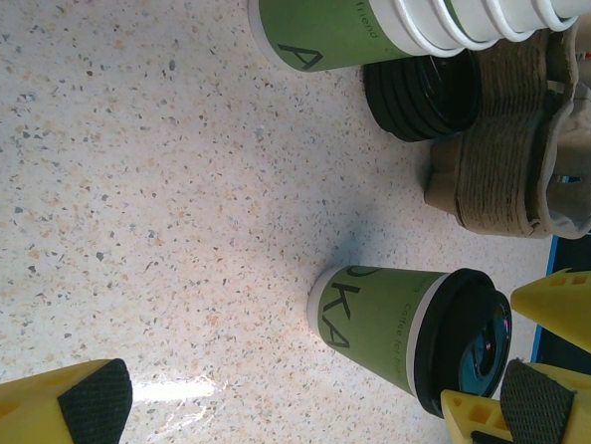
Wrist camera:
hmm, the green paper cup at pixel (431, 331)... left of my hand or right?
right
If the hand keeps moving straight where it points, how far until the fingertips are level with the green paper cup at pixel (431, 331) (cm)?
approximately 9.5 centimeters
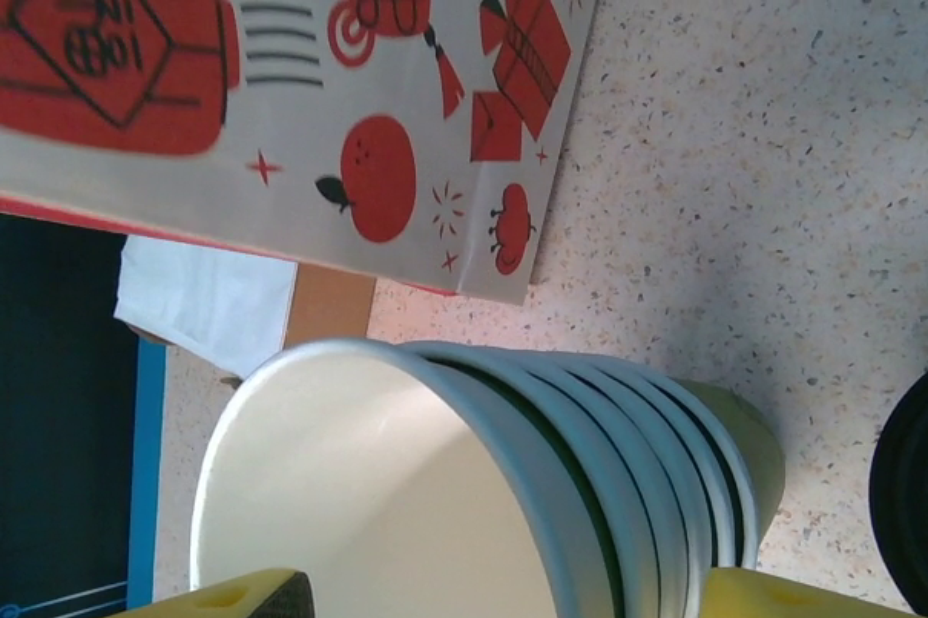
hmm, the black lid... left of my hand or right?
right
If the hand keeps moving straight where it points, how far until the fingertips are level with the black lid (cm)?
approximately 6.2 centimeters
